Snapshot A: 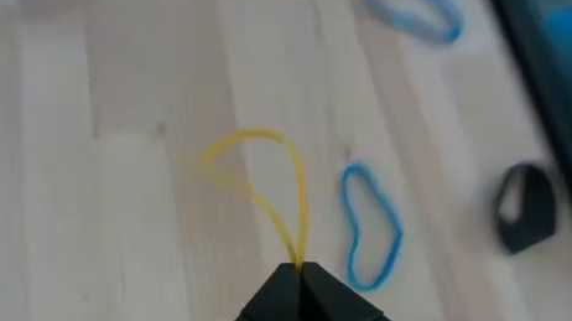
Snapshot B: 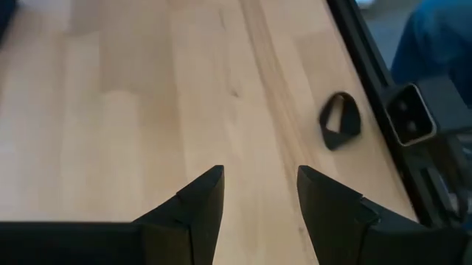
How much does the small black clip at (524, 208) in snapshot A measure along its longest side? 2.0 in
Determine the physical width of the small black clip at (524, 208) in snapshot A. 1.3 in
